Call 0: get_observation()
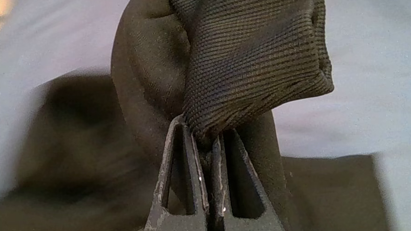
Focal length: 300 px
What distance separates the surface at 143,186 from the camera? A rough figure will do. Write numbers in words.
Thirty-three centimetres
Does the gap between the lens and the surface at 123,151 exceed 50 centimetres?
No
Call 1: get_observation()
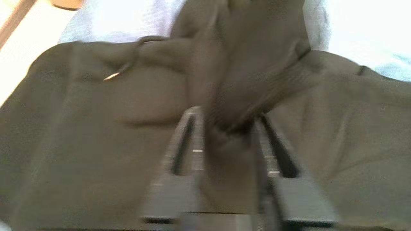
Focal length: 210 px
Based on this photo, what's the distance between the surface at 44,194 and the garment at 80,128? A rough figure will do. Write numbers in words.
Eight centimetres
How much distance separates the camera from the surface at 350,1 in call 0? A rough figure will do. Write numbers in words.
Fifty-two centimetres
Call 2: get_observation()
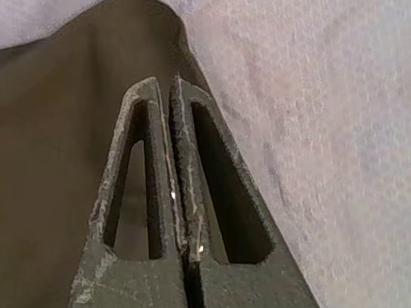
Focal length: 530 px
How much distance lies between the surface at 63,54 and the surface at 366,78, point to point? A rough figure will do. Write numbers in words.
Twenty-one centimetres
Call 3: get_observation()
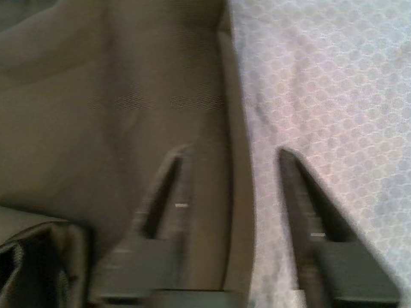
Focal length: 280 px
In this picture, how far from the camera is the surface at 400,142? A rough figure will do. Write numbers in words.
Sixteen centimetres
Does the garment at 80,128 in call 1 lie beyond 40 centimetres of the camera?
No
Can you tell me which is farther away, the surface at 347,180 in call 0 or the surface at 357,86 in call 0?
The surface at 357,86 in call 0
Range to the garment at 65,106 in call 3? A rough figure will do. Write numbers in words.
Eighteen centimetres
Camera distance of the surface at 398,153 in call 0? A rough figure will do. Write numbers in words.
Forty-three centimetres
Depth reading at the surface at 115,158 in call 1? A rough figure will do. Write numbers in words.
Twenty-two centimetres
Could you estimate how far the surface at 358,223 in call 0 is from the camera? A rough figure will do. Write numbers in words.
Thirty-three centimetres
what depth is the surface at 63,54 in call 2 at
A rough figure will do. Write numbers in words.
Thirty-two centimetres
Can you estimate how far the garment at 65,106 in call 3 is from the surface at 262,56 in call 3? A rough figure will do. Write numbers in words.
Thirteen centimetres
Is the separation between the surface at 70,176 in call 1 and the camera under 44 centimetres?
Yes
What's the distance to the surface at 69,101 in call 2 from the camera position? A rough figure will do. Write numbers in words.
Thirty-two centimetres
